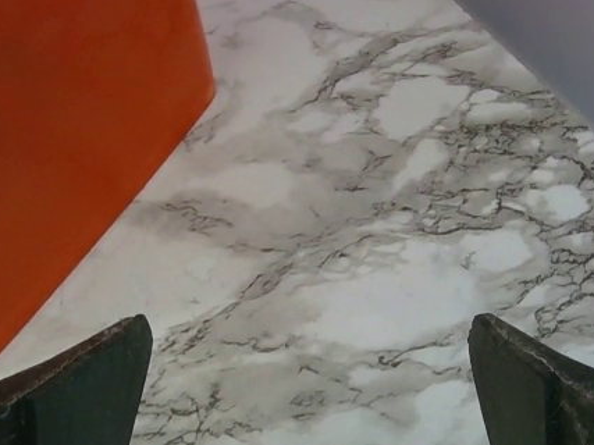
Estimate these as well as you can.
Relative to the camera, is the surface at (265,27) farther off than the surface at (2,88)? Yes or no?
Yes
Relative to the camera, is the surface at (344,384) farther off than the surface at (28,394)? Yes or no?
Yes
Relative to the camera, is the surface at (68,415) farther off than the surface at (564,348)? Yes or no?
No
Report the depth value at the surface at (260,27). A rough figure will do.
37 centimeters
Can you estimate how far the surface at (265,27) is from the surface at (2,88)? A rough figure will do.
20 centimeters
